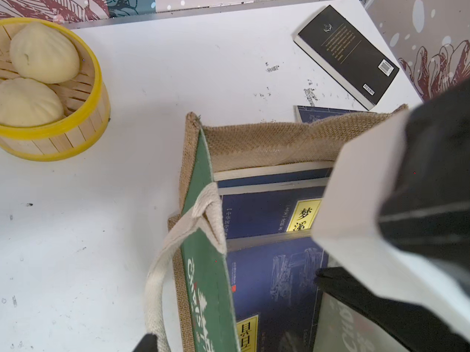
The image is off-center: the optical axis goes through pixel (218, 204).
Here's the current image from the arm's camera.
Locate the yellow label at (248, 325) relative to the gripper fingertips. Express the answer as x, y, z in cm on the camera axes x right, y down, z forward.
[3.2, 7.2, 17.0]

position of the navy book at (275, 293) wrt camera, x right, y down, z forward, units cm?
[6.1, 9.1, 26.7]

